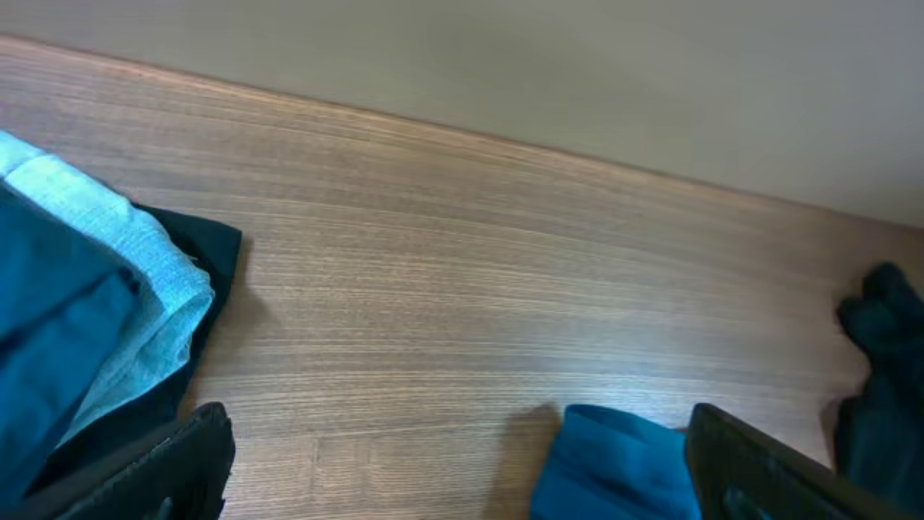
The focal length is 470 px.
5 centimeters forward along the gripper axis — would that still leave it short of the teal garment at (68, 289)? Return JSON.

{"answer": true}

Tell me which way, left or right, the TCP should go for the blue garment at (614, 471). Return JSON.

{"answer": "right"}

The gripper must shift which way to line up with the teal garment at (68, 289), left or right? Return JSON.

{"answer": "left"}

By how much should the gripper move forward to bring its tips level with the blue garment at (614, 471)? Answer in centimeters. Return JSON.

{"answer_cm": 18.9}

